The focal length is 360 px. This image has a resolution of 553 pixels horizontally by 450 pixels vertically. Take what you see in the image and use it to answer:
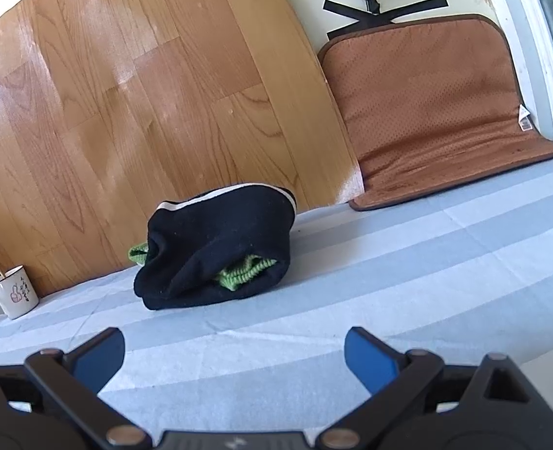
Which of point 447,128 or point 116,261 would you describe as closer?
point 447,128

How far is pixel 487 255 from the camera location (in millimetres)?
273

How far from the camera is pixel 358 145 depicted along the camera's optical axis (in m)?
0.552

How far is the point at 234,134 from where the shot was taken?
552mm

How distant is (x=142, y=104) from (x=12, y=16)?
341 millimetres

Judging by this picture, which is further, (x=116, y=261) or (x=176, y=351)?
(x=116, y=261)

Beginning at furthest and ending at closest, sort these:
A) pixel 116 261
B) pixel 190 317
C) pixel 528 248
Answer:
pixel 116 261 > pixel 190 317 > pixel 528 248

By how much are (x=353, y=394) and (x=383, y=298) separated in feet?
0.324

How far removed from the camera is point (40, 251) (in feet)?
2.001

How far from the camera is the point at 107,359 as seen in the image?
10.9 centimetres

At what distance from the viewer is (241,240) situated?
35.1 cm

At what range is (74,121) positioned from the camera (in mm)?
536

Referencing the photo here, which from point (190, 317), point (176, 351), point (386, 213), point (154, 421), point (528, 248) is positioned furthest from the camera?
point (386, 213)

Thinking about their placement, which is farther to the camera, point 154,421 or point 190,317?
point 190,317

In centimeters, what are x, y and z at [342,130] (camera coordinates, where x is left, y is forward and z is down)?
(-10.4, 54.3, -14.5)

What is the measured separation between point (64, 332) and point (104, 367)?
1.362 ft

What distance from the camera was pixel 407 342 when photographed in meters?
0.223

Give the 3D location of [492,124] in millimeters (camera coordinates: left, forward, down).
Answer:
(-377, 529, -174)

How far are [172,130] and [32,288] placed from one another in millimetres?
450

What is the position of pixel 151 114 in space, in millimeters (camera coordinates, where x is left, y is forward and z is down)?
(198, 545, -180)

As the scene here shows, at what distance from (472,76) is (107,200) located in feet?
2.181

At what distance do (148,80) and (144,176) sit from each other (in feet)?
0.529

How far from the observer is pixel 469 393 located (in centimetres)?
6.7
